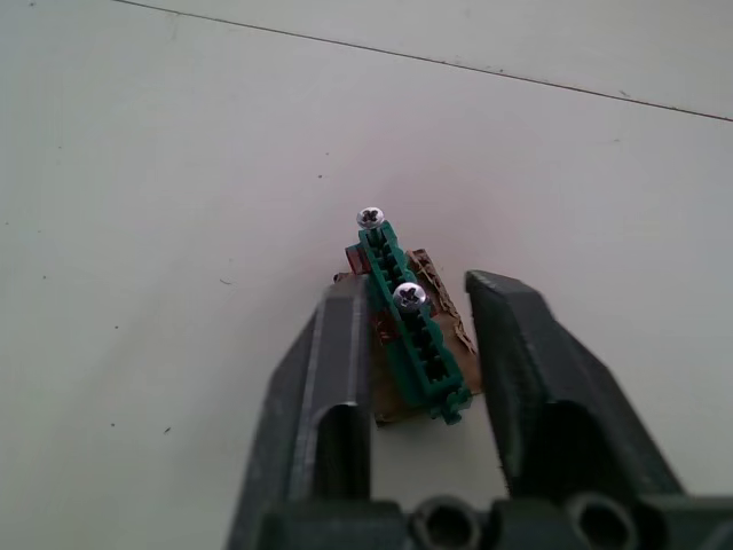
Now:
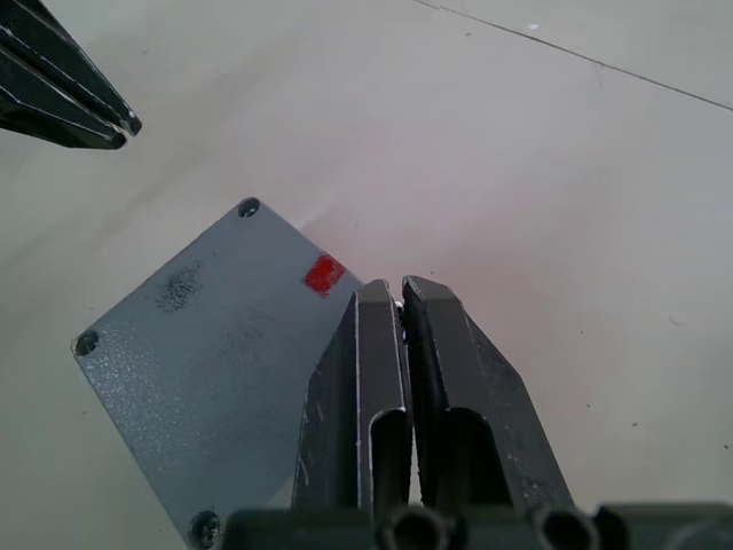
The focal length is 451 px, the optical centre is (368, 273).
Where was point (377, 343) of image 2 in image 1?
on the gripper
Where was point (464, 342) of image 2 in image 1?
on the gripper
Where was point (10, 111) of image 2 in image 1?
moved
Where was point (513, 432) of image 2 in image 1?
on the gripper
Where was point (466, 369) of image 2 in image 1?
on the gripper
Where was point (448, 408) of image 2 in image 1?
on the gripper
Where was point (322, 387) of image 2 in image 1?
on the gripper
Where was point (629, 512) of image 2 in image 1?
on the gripper
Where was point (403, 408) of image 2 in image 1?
on the gripper
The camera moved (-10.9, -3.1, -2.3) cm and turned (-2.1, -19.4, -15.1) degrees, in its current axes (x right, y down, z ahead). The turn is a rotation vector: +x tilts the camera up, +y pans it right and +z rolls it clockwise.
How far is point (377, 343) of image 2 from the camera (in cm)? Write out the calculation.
In image 1: it moves with the camera, so can't triangulate
Depth ≈ 7.3 cm
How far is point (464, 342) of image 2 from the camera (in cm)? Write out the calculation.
In image 1: it moves with the camera, so can't triangulate
Depth ≈ 7.1 cm
